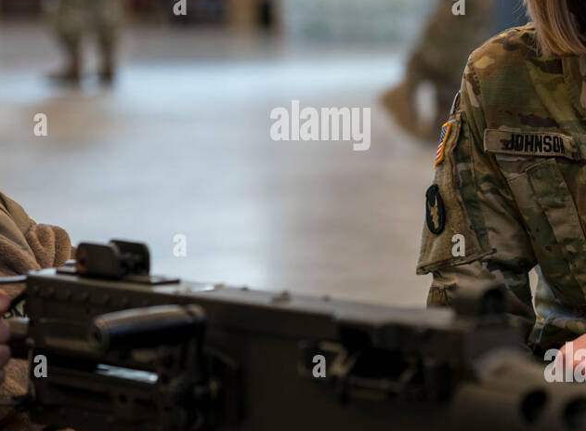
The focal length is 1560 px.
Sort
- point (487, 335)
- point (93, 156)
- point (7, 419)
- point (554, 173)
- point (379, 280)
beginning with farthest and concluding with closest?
point (93, 156) → point (379, 280) → point (554, 173) → point (7, 419) → point (487, 335)

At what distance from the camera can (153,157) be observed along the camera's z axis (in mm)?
7531

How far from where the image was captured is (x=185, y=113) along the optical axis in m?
9.55

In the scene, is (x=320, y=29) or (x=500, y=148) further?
(x=320, y=29)

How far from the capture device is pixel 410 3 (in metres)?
15.3

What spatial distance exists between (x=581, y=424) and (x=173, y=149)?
6.81m

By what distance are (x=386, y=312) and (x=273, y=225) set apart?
14.9 ft

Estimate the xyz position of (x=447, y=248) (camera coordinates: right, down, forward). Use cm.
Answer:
(22, 5, 225)

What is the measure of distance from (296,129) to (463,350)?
25.4ft

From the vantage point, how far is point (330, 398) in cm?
131

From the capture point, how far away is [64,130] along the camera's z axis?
8.60 meters

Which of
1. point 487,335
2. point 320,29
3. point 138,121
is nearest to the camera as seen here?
point 487,335

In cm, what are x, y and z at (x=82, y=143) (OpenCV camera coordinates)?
(-108, -37, 799)

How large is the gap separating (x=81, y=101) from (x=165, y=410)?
887cm

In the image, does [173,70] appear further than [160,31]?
No

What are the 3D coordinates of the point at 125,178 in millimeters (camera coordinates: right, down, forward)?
(-727, -160, 6797)

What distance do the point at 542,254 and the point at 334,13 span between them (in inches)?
544

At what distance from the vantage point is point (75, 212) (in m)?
5.90

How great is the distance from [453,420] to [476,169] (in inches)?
44.5

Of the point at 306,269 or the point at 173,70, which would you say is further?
the point at 173,70

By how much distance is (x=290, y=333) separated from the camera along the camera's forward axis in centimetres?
133

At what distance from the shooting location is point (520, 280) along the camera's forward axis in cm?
231

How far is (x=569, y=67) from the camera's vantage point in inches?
89.0
